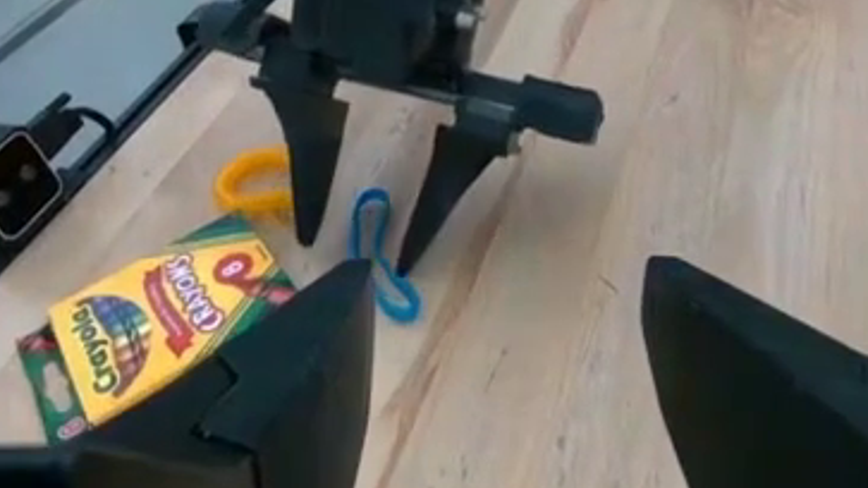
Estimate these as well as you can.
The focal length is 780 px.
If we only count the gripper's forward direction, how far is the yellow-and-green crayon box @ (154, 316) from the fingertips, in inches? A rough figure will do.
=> roughly 8 inches
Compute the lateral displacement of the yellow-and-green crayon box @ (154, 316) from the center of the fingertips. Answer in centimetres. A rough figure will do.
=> left by 13 centimetres
